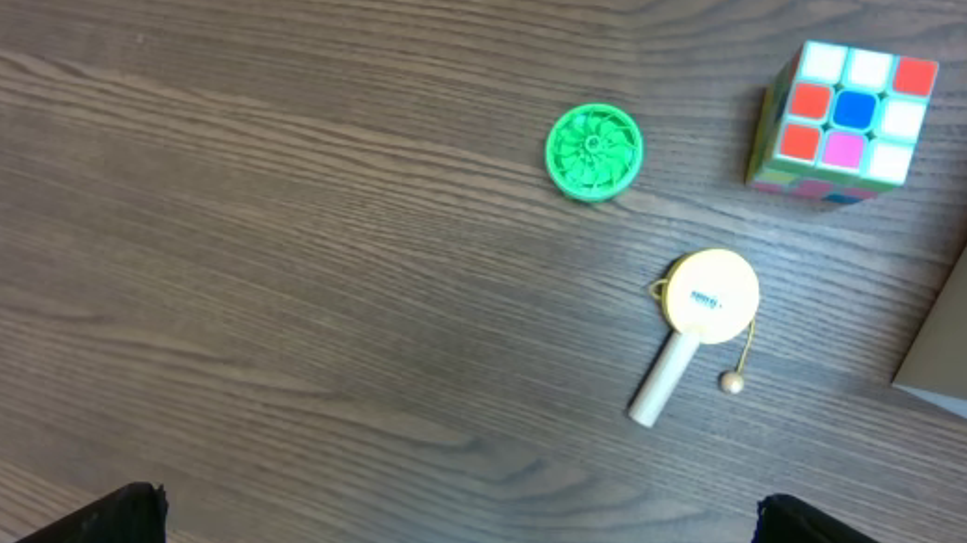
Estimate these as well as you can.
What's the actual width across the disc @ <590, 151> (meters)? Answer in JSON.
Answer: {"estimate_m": 0.052}
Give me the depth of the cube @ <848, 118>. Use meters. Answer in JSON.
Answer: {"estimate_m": 0.267}
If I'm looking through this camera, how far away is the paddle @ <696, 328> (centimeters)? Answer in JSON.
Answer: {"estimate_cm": 31.6}
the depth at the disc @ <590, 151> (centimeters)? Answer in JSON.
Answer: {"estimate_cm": 32.3}
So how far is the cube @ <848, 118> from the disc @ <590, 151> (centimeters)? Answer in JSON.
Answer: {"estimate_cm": 11.8}
